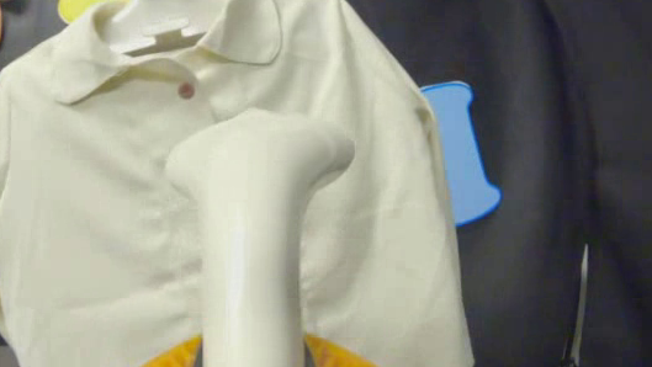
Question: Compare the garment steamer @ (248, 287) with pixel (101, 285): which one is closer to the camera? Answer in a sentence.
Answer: For the garment steamer @ (248, 287) versus pixel (101, 285), closer to the camera is the garment steamer @ (248, 287).

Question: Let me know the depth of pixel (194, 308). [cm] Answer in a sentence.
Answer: The distance between the lens and pixel (194, 308) is 29.1 centimeters.

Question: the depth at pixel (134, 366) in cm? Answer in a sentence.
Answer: From the viewpoint of this photo, pixel (134, 366) is 26.8 centimeters away.

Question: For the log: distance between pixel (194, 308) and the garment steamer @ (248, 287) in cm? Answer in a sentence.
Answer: A straight line from pixel (194, 308) to the garment steamer @ (248, 287) would be 20.1 centimeters long.

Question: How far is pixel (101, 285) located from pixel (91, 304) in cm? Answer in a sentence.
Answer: In the real scene, pixel (101, 285) and pixel (91, 304) are separated by 2.2 centimeters, point to point.

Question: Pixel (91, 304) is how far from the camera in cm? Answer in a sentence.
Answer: From the look of it, pixel (91, 304) is 27.1 centimeters from the camera.

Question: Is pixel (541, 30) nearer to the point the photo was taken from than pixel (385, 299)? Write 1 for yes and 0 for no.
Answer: 0

